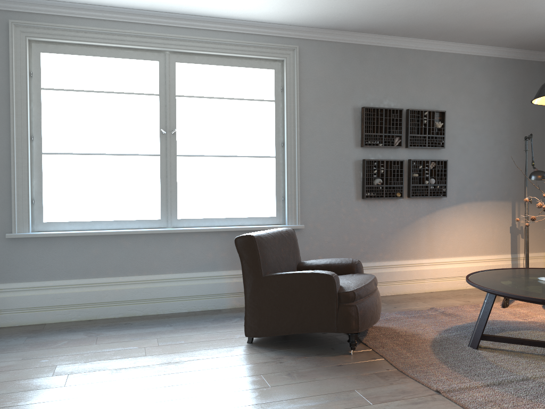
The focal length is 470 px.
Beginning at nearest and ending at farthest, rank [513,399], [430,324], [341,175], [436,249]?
[513,399] < [430,324] < [341,175] < [436,249]

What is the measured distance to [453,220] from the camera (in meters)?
5.30

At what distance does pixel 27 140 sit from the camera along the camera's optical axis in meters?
4.01

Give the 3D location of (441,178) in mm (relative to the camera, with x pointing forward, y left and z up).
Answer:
(5202, -1862, 257)

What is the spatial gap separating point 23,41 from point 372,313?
359cm

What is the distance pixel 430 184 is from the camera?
5137 millimetres

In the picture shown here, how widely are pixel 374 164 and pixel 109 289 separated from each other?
9.44 ft

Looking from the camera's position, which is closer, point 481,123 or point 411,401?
point 411,401

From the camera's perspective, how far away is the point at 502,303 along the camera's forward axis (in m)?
4.31

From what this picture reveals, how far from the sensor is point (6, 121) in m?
3.97

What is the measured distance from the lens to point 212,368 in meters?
2.92

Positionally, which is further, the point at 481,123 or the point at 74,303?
the point at 481,123

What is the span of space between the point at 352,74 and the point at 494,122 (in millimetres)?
1866

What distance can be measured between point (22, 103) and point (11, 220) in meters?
0.99

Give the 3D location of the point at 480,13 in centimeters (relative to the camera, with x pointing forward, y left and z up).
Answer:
(437, -193, 174)

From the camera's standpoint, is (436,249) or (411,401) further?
(436,249)

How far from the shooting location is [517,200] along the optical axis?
5.57m

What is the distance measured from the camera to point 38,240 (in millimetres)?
4047

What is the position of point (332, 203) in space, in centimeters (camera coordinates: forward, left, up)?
(486, -62, -2)

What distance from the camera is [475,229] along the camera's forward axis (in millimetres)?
5396

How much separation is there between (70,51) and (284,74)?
6.49 feet

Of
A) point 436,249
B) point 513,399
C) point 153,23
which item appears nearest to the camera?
point 513,399

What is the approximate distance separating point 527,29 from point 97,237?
15.4 feet
